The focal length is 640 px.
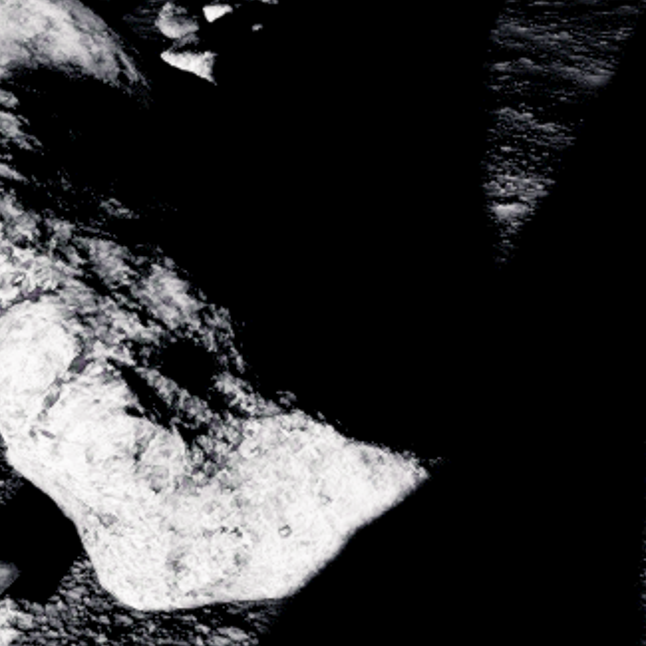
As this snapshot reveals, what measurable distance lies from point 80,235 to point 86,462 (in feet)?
3.02

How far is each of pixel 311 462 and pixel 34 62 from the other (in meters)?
2.21

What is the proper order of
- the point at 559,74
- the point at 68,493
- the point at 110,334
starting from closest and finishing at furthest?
the point at 110,334
the point at 68,493
the point at 559,74

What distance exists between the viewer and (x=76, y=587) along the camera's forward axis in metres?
2.97

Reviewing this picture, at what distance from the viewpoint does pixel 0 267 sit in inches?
98.5

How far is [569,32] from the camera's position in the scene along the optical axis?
742cm

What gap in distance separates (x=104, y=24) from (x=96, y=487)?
2251 mm

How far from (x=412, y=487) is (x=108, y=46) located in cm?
260

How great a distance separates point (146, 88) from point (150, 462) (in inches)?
74.6

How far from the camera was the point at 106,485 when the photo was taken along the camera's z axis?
2.54 meters

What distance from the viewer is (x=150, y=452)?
255cm

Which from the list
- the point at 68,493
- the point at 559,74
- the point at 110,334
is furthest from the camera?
the point at 559,74

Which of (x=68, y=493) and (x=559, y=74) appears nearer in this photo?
(x=68, y=493)

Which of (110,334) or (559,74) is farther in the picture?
(559,74)

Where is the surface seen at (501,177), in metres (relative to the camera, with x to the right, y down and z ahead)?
(1.41, -1.11, 5.16)

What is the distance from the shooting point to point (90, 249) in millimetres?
2632

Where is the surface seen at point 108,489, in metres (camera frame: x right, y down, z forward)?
(-0.88, 0.70, 2.55)

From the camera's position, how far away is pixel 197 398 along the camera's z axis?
8.94ft

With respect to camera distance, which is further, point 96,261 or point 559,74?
point 559,74

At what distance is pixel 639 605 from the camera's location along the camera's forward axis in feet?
9.17

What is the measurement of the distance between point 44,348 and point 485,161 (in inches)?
159

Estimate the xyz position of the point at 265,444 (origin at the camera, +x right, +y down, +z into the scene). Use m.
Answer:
(-0.26, 0.57, 2.86)

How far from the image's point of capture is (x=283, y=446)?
2.88 m
